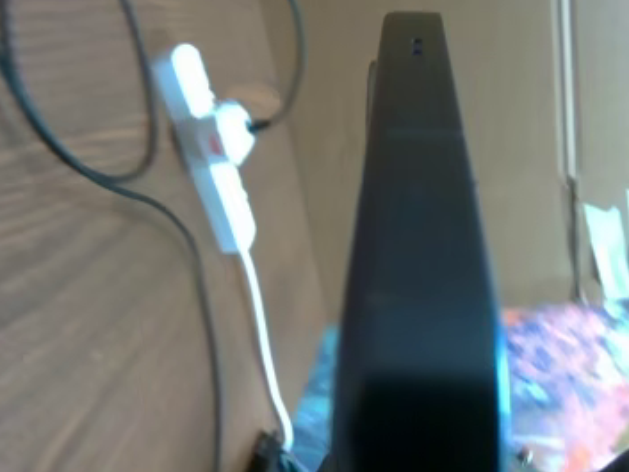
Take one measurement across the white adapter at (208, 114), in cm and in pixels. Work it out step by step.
Physical size ≈ 21.1 cm
Endpoints: (183, 45), (254, 239)
Apparent size = √((254 - 183)² + (239 - 45)²) = 207 px
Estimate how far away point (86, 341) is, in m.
0.382
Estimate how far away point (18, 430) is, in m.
0.317
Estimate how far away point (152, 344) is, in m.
0.461
